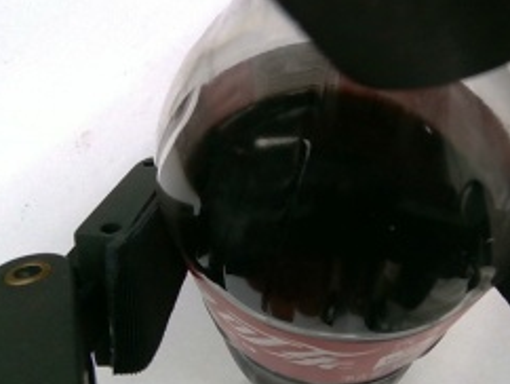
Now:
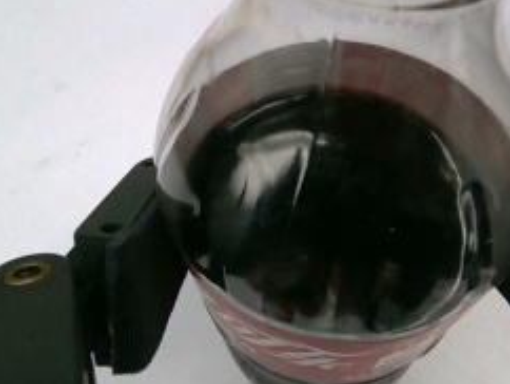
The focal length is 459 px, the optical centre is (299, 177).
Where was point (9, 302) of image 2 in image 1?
on the gripper
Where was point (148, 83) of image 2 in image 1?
[31, 96]
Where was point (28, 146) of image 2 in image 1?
out of view
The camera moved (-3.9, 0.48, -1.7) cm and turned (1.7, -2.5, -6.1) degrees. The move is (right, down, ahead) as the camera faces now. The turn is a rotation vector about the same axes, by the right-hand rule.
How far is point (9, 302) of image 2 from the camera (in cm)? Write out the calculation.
Match in image 1: it moves with the camera, so can't triangulate
Depth: about 6.3 cm
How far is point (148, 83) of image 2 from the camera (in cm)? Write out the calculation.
Match in image 1: (31, 96)
Lens distortion: small
Without the rotation = (31, 96) rotated by (-1.7, 2.5, 6.1) degrees = (68, 86)
Parallax in x = 68 - 148 = -80 px
Pixels from centre = 68 - 299 = -231 px
Depth = (focal length * move right - pixels from centre * move ahead) / parallax = (459 * (-3.9) - (-231) * (-1.7)) / (-80) = (-1790.1 - 392.7) / (-80) = -2182.8 / (-80) = 27.3 cm
